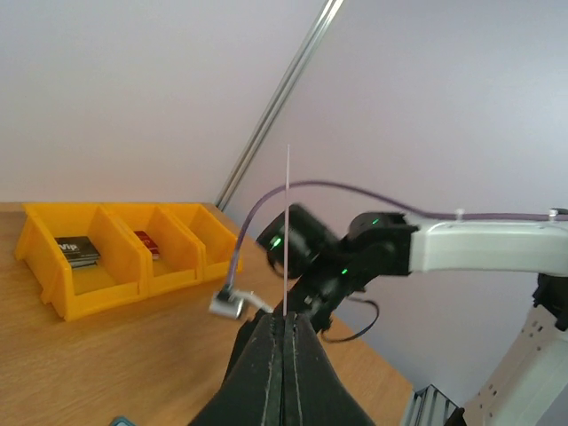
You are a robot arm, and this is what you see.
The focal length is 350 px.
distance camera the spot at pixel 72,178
25.6 in

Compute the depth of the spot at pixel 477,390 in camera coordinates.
29.5 in

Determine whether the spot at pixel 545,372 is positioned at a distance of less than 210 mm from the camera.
No

